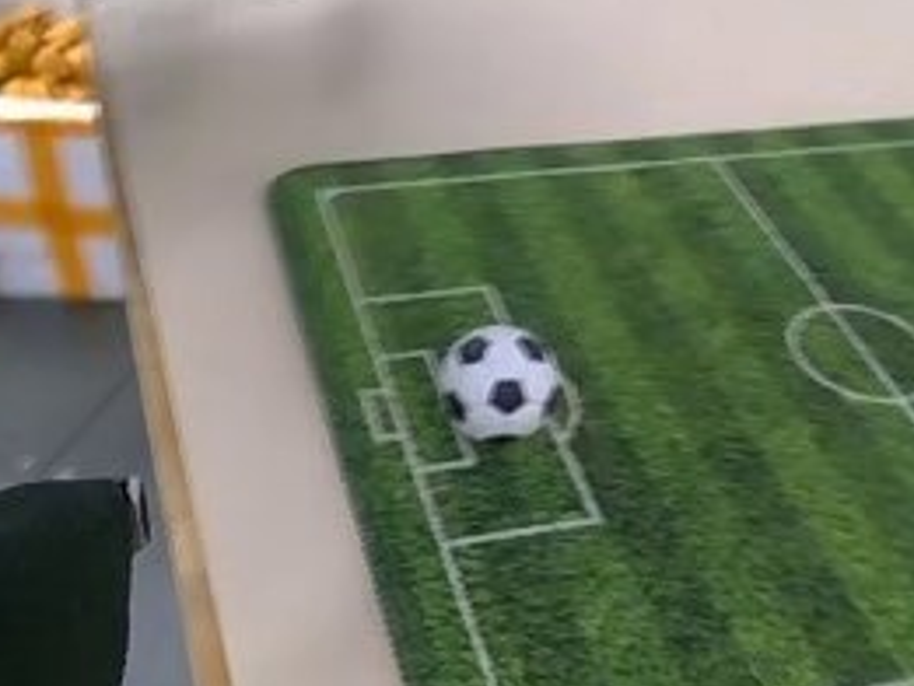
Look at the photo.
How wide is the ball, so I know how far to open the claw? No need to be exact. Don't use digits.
twenty-four millimetres
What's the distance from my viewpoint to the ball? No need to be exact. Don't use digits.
two hundred sixty-seven millimetres
